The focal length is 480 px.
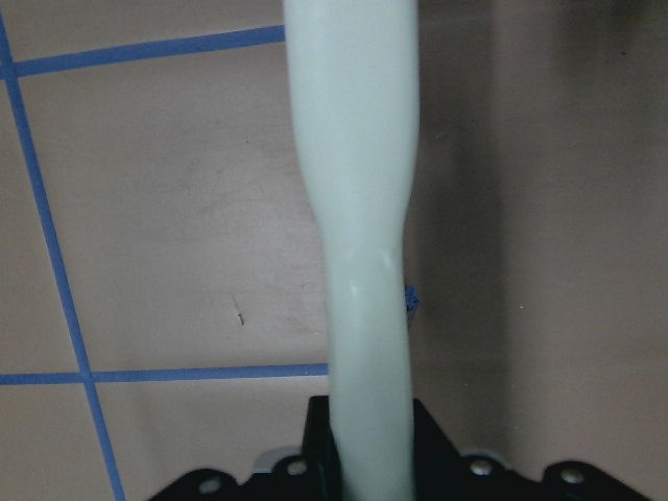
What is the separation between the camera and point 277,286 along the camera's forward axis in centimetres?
35.8

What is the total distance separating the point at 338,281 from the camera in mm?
138

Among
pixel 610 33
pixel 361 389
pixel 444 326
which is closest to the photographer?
pixel 361 389

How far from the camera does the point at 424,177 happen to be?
32.4 cm

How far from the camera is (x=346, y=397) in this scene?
13.7 centimetres

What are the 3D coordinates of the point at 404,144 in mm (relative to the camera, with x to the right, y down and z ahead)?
(19, -31, 139)

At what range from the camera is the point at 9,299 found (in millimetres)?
388

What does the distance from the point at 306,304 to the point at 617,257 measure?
21.6 cm

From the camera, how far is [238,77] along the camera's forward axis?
0.32m

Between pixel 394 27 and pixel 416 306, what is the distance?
0.24 metres

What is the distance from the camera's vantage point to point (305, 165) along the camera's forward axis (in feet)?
0.47

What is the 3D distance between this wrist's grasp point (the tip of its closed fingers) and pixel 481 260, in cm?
20.2

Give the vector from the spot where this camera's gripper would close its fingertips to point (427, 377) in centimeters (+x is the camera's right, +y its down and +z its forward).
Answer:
(5.6, 3.6, 20.4)

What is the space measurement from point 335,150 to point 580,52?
0.23 metres

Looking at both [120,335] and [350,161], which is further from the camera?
[120,335]

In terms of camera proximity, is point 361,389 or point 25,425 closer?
point 361,389

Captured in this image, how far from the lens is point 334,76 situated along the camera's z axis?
5.29 inches

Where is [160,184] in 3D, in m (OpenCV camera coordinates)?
(-0.126, -0.049, 0.347)

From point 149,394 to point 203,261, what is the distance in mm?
128

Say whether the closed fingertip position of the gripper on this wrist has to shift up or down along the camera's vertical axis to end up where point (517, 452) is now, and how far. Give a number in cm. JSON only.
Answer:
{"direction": "down", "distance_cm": 9.7}

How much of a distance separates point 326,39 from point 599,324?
297 mm

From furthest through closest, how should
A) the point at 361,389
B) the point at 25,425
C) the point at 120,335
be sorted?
the point at 25,425 > the point at 120,335 > the point at 361,389

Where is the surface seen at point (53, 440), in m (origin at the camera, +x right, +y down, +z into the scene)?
(-0.248, 0.165, 0.423)

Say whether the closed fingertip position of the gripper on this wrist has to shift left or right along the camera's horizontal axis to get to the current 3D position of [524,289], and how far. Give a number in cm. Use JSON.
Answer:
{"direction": "right", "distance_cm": 11.8}

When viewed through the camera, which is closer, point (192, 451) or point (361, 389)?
point (361, 389)

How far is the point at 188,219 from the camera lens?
1.153ft

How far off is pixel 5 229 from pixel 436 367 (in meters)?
0.34
